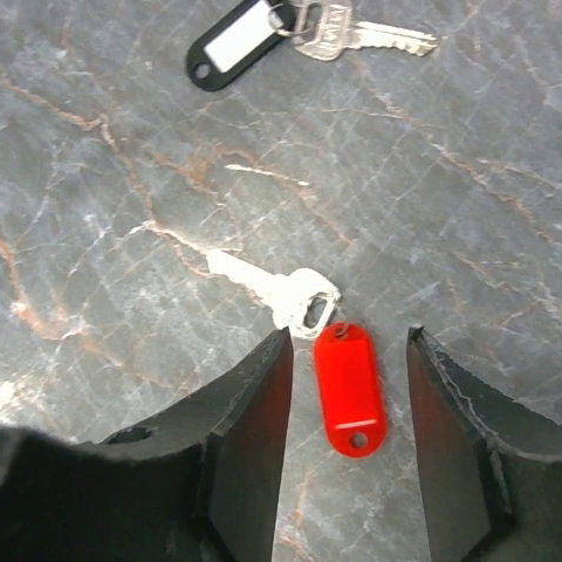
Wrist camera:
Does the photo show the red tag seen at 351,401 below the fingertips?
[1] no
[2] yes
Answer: [2]
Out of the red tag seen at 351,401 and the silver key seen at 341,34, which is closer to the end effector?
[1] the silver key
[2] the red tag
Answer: [2]
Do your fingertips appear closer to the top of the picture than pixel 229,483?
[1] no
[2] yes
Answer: [2]
